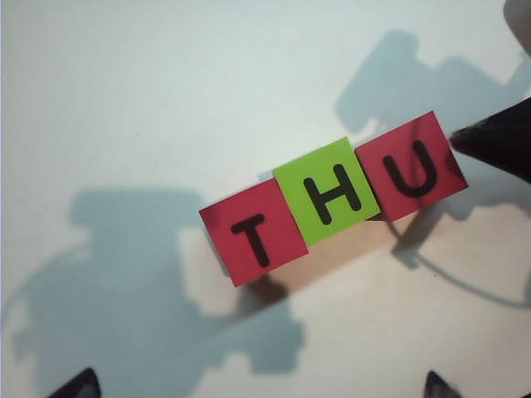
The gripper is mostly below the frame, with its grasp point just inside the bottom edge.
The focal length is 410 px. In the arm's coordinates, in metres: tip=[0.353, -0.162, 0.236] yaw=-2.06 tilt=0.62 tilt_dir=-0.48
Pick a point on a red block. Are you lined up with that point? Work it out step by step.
Red block: at (257, 237)
Where the gripper would land if it went straight down: (287, 305)
Error right in the image ≈ -0.018 m
Error up in the image ≈ 0.045 m
Image right, in the arm's axes = (cos(yaw), sin(yaw)) = (cos(-2.06), sin(-2.06)) = (-0.470, -0.883)
Image up, in the arm's axes = (-sin(yaw), cos(yaw)) = (0.883, -0.470)
Move = error right · image right + error up · image up = -0.018 · (-0.470, -0.883) + 0.045 · (0.883, -0.470) = (0.048, -0.005) m
New position = tip + move = (0.353, -0.162) + (0.048, -0.005) = (0.401, -0.167) m
Length of the move = √(0.048² + (-0.005)²) = 0.048 m
Lined up (within 0.02 m)? 0.048 ≥ 0.02, so no
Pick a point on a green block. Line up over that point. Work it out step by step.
Green block: at (327, 173)
Where the gripper would land if it went straight down: (287, 305)
Error right in the image ≈ 0.024 m
Error up in the image ≈ 0.084 m
Image right, in the arm's axes = (cos(yaw), sin(yaw)) = (cos(-2.06), sin(-2.06)) = (-0.470, -0.883)
Image up, in the arm's axes = (-sin(yaw), cos(yaw)) = (0.883, -0.470)
Move = error right · image right + error up · image up = 0.024 · (-0.470, -0.883) + 0.084 · (0.883, -0.470) = (0.063, -0.061) m
New position = tip + move = (0.353, -0.162) + (0.063, -0.061) = (0.416, -0.223) m
Length of the move = √(0.063² + (-0.061)²) = 0.088 m
Lined up before the move (within 0.02 m)? 0.088 ≥ 0.02, so no
